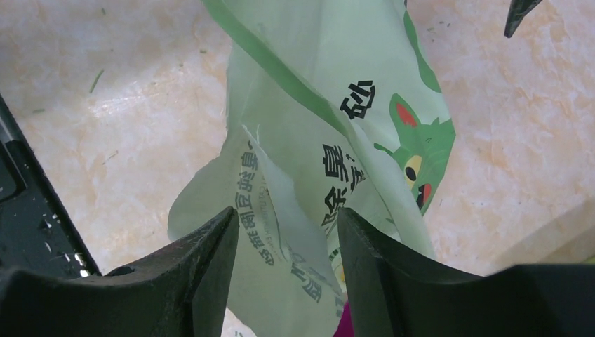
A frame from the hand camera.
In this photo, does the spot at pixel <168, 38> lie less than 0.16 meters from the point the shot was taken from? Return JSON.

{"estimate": false}

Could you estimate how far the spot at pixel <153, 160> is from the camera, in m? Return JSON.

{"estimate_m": 0.311}

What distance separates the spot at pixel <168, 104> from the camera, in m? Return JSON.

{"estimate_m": 0.315}

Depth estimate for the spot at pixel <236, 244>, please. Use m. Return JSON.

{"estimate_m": 0.144}

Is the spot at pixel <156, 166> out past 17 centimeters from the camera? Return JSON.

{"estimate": true}

